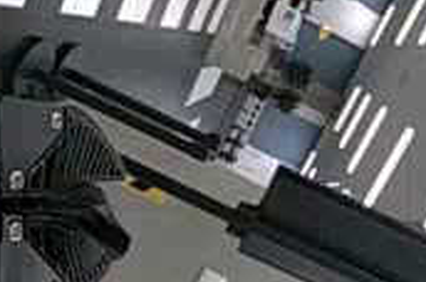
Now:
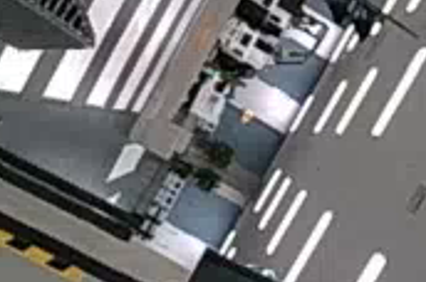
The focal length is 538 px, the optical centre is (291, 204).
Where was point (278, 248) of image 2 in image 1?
[359, 167]
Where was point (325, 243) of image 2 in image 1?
[406, 161]
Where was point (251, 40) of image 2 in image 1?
out of view
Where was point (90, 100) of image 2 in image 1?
[164, 21]
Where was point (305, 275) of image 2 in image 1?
[386, 194]
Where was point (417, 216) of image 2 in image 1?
out of view
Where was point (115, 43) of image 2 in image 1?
out of view
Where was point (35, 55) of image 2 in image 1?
out of view
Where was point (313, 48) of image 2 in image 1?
out of view
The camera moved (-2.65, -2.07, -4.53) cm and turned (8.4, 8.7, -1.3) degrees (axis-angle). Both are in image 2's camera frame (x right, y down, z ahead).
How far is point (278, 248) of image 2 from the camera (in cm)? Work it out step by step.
Match in image 1: (359, 167)
Lens distortion: small
Without the rotation = (359, 167) rotated by (-8.4, -8.7, 1.3) degrees = (277, 247)
Disparity in x = 277 − 278 = -1 px, too small to triangulate
Depth by eye ≈ 797.5 cm
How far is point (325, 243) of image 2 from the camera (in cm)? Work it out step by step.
Match in image 1: (406, 161)
Lens distortion: small
Without the rotation = (406, 161) rotated by (-8.4, -8.7, 1.3) degrees = (322, 242)
Disparity in x = 322 − 325 = -3 px, too small to triangulate
Depth by eye ≈ 601.8 cm
